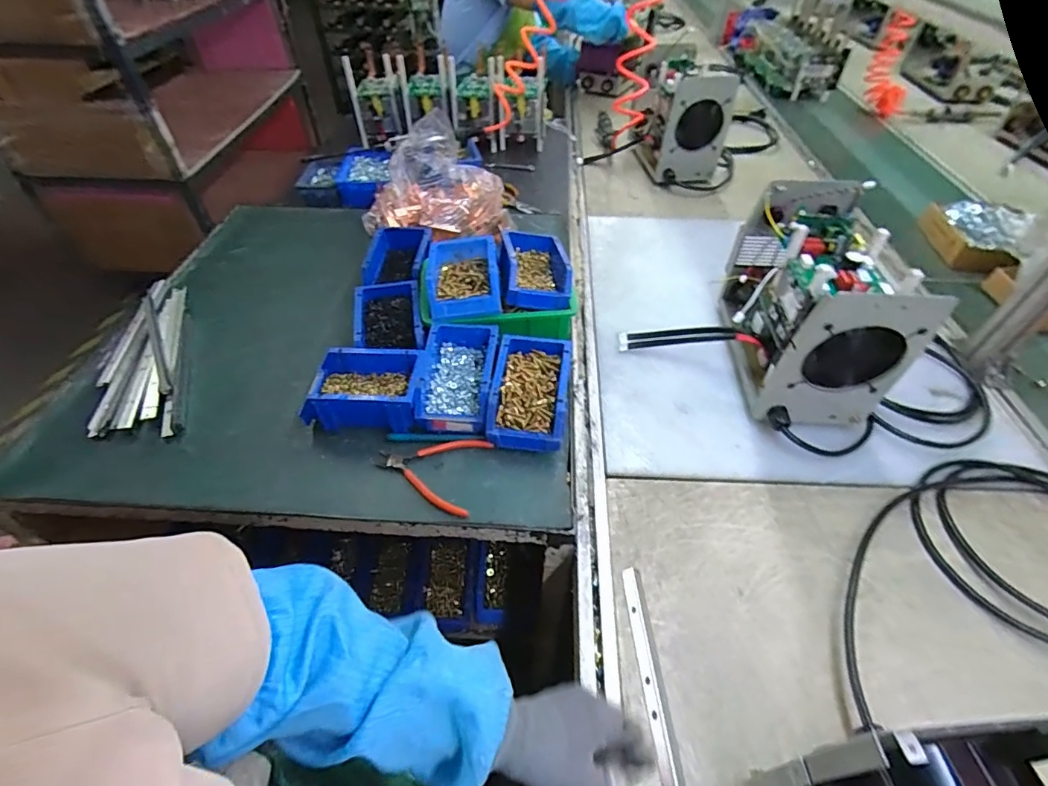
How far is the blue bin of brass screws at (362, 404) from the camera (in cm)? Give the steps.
Opposite edges: (300, 409), (413, 409)
True size across the line of sight ≈ 15.8 cm
Apparent size = 413 − 300 = 113 px
Focal length ≈ 490 px
Distance from the camera = focal length × true size ÷ apparent size = 490 × 15.8 ÷ 113 = 68.5 cm
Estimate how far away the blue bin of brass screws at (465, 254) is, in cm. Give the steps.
Opposite edges: (464, 237), (464, 319)
True size across the line of sight ≈ 13.1 cm
Apparent size = 319 − 237 = 82 px
Distance from the camera = focal length × true size ÷ apparent size = 490 × 13.1 ÷ 82 = 78.3 cm
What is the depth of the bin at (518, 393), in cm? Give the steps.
Opposite edges: (528, 336), (528, 451)
True size across the line of sight ≈ 16.2 cm
Apparent size = 451 − 336 = 115 px
Distance from the camera = focal length × true size ÷ apparent size = 490 × 16.2 ÷ 115 = 69.0 cm
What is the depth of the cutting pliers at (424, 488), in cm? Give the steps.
Opposite edges: (378, 465), (494, 446)
True size across the line of sight ≈ 15.4 cm
Apparent size = √((494 − 378)² + (465 − 446)²) = 118 px
Distance from the camera = focal length × true size ÷ apparent size = 490 × 15.4 ÷ 118 = 63.9 cm
